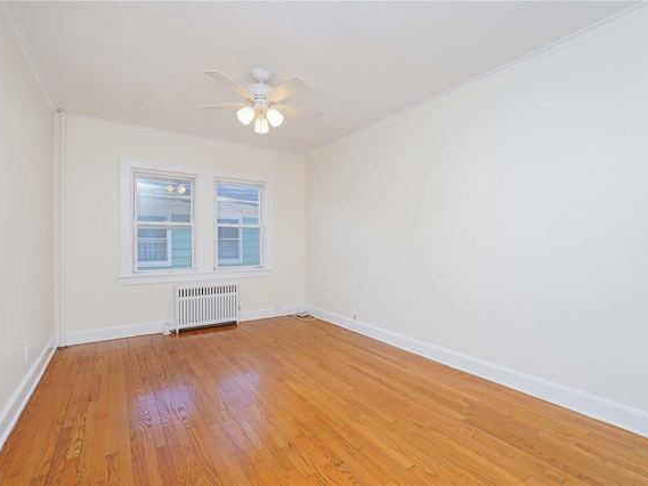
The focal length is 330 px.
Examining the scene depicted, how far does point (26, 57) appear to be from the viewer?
260 centimetres

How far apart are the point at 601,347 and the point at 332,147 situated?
3916 mm

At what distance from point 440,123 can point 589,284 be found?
1955 millimetres

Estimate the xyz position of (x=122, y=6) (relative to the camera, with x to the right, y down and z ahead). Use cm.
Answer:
(-127, -150, 209)

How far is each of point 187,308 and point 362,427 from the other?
10.3 feet

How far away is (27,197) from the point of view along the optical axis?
8.97 feet

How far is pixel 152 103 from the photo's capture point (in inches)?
139

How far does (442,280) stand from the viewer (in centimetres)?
332

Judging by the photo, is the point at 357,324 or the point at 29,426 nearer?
the point at 29,426

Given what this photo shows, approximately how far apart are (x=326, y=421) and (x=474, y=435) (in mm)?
974

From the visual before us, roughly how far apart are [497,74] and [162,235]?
14.4ft

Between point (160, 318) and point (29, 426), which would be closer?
point (29, 426)

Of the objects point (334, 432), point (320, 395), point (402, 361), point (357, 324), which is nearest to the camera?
point (334, 432)

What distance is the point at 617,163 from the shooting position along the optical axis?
217cm

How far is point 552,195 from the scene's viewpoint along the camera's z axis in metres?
2.48

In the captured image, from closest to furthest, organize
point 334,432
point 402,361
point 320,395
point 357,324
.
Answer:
1. point 334,432
2. point 320,395
3. point 402,361
4. point 357,324

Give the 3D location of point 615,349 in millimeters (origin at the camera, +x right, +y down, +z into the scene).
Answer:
(1995, 731, 2179)

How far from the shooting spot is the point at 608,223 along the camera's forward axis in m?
2.20

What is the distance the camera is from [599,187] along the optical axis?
88.3 inches

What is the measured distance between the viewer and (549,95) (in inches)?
98.1

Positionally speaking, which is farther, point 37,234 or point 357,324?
point 357,324

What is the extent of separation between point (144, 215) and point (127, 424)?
295 cm

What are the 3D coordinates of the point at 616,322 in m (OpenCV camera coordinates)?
(2.00, 0.54, 2.18)
